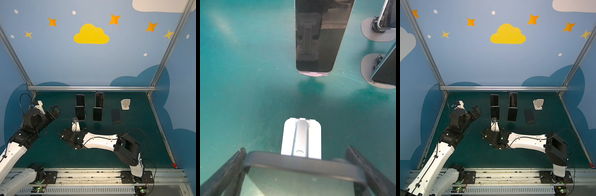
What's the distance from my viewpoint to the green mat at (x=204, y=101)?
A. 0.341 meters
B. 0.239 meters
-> B
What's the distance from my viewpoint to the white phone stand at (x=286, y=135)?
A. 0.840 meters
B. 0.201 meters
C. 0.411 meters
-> B
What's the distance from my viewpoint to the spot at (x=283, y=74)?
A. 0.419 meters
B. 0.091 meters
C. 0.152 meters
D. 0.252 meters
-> D
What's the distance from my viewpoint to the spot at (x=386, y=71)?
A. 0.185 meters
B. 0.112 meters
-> A
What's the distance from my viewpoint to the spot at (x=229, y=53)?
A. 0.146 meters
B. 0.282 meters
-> B
